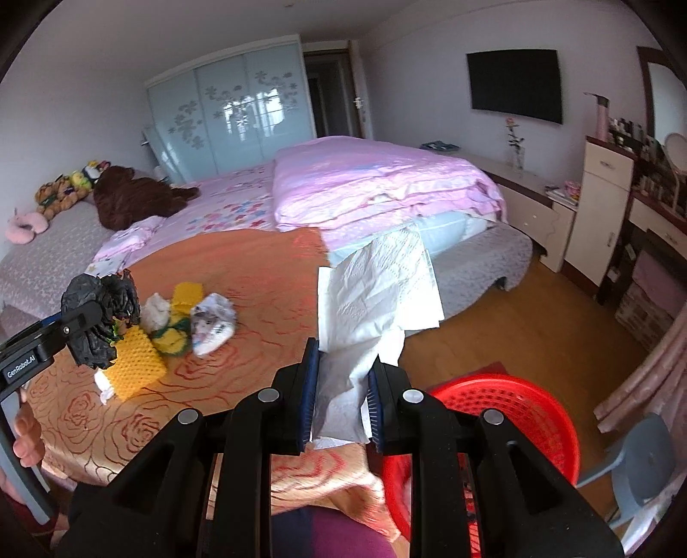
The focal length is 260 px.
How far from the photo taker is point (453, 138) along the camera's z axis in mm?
2153

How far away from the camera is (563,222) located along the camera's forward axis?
0.999 m

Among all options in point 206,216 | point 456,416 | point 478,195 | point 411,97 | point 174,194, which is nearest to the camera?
point 456,416

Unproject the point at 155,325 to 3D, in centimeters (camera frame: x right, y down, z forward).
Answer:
(-24.3, 5.6, 28.1)

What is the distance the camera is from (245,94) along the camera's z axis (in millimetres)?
2723

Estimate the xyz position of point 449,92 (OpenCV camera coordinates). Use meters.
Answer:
(1.021, -1.795, 1.871)

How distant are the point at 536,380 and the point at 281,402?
1006 millimetres

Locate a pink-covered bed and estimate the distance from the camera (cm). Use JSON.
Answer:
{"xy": [365, 185], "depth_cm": 79.2}

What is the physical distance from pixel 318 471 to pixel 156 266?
523 millimetres

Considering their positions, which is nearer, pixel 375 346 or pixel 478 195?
pixel 375 346

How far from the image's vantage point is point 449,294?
3.010ft

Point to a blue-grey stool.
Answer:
[644,464]

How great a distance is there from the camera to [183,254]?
1.676 feet

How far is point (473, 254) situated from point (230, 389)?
0.933 metres

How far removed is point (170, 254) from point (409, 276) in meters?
0.609

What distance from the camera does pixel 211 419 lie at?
6.8 centimetres

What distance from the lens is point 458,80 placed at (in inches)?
65.73

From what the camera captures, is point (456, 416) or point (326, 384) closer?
point (456, 416)

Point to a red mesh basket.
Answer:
(515, 412)

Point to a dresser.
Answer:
(610, 206)

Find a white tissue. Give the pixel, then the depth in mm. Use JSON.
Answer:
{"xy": [378, 296], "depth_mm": 99}

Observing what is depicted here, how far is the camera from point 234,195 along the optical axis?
137.7cm
